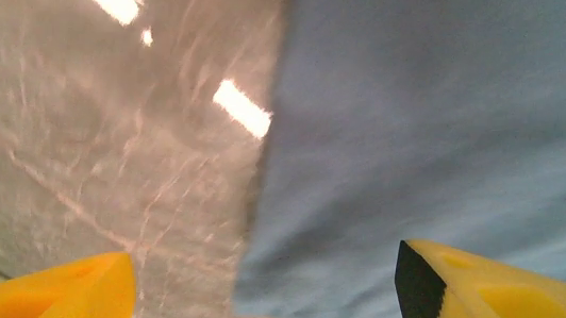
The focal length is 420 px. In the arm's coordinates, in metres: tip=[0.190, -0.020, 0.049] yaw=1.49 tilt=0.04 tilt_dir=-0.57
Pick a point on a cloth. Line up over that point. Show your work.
Cloth: pixel (439, 90)
Spot straight below the gripper: (266, 160)
Error right in the picture ≈ 0.048 m
Error up in the picture ≈ 0.024 m
Picture right, in the arm's axes = (cos(yaw), sin(yaw)) = (cos(1.49), sin(1.49)) = (0.081, 0.997)
Picture up, in the arm's axes = (-sin(yaw), cos(yaw)) = (-0.997, 0.081)
Move = error right * picture right + error up * picture up = 0.048 * (0.081, 0.997) + 0.024 * (-0.997, 0.081) = (-0.020, 0.050) m
Goal = tip + move = (0.190, -0.020) + (-0.020, 0.050) = (0.170, 0.030) m
Length of the move = sqrt((-0.020)^2 + 0.050^2) = 0.054 m
Lined up before the move (within 0.02 m)? 0.054 >= 0.02, so no
